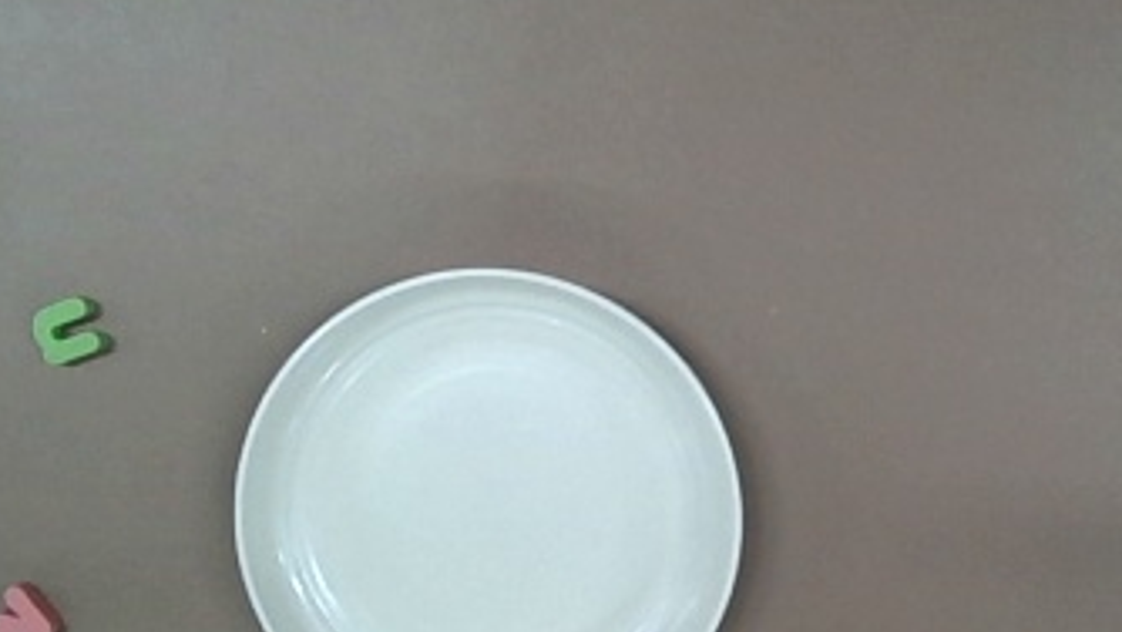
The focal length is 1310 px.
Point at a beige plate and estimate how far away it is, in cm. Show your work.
Location: (488, 519)
Edges: (236, 517), (744, 517)
Size in pixels = 744 - 236 = 508 px
Real size ~ 19.9 cm
Depth = focal length * real size / size in pixels = 1310 * 19.9 / 508 = 51.3 cm
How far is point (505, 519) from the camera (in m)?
0.530
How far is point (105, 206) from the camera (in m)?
0.521
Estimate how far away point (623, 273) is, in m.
0.526
